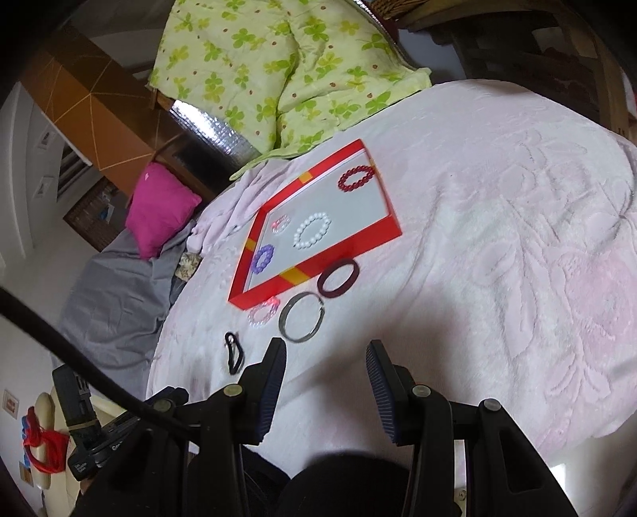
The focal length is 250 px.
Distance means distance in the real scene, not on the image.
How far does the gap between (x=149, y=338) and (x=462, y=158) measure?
3.219ft

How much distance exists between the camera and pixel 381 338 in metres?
0.201

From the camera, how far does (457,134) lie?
0.289 metres

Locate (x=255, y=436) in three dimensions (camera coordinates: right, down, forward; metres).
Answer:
(-0.021, 0.049, 0.063)

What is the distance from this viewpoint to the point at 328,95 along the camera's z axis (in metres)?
0.685

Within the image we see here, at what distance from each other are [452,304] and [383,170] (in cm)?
25.5

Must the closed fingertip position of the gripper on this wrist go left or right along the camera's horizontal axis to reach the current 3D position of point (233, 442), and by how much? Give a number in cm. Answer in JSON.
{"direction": "left", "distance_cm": 2.6}

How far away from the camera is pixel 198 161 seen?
1005 mm

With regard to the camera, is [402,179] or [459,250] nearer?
[459,250]

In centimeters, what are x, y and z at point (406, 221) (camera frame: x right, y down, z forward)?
(9.3, -6.6, 25.7)

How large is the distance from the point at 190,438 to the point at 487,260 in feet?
0.731

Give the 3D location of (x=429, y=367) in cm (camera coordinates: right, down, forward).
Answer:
(8.0, 6.5, 16.3)

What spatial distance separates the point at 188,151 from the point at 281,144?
500 mm

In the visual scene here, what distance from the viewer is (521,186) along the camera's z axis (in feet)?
0.586

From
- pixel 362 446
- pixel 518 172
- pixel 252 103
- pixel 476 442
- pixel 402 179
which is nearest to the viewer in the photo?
pixel 476 442

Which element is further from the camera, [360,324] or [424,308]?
[360,324]

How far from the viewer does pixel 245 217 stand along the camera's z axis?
2.293 feet

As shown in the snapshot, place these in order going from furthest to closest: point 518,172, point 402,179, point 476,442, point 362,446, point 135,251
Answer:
1. point 135,251
2. point 402,179
3. point 518,172
4. point 362,446
5. point 476,442

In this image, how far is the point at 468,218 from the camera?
0.673ft

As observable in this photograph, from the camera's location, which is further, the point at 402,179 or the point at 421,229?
the point at 402,179

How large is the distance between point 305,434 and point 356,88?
3.024ft

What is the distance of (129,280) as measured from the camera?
771mm

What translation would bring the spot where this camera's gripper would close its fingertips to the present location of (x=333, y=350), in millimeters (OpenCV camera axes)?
(9, 29, 96)

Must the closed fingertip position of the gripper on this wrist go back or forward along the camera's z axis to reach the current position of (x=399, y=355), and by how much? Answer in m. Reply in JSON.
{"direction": "forward", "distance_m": 0.054}

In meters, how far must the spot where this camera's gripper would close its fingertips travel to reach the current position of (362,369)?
0.084

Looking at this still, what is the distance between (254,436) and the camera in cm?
6.3

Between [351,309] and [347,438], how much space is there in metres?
0.123
